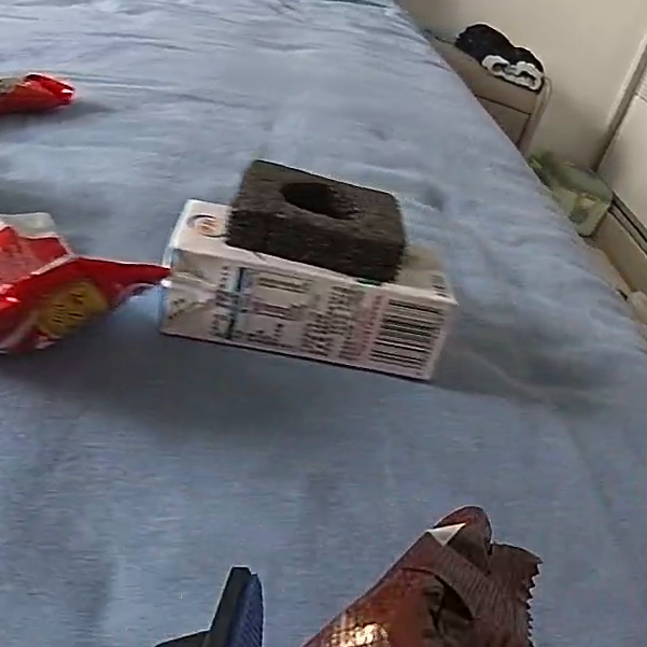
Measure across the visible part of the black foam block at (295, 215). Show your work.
Actual span: about 6.6 cm
Edge pixels: (232, 199), (406, 245)
Span in pixels = sqrt((406 - 232)^2 + (245 - 199)^2) = 180 px
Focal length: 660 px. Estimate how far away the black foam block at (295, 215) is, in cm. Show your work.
Depth = focal length * actual span / span in pixels = 660 * 6.6 / 180 = 24.2 cm
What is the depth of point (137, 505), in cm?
18.5
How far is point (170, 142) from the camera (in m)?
0.395
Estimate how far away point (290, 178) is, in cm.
26.5
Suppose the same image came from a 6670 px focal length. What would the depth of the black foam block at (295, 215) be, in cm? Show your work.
Depth = focal length * actual span / span in pixels = 6670 * 6.6 / 180 = 244.6 cm
